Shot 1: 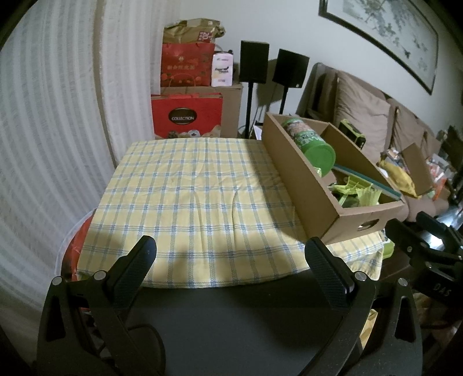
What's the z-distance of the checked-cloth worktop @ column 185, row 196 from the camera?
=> 0.328 meters
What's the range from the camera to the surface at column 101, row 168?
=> 0.416 meters
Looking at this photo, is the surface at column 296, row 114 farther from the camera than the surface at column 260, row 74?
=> yes
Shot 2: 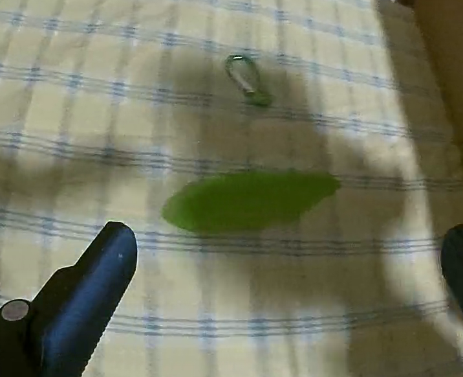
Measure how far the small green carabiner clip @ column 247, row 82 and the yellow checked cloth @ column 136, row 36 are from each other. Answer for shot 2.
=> 0.086 meters
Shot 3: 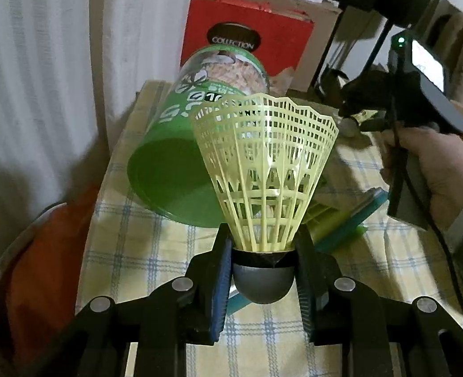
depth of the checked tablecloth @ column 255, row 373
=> 0.164 meters
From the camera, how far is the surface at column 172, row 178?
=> 0.187 meters
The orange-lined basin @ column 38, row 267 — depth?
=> 0.277 meters
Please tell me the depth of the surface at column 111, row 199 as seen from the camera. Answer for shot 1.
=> 0.307 meters
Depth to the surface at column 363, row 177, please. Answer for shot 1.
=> 0.345 meters
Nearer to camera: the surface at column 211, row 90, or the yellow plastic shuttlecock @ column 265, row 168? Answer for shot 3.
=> the yellow plastic shuttlecock @ column 265, row 168
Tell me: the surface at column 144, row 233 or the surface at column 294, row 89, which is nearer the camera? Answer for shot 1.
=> the surface at column 144, row 233
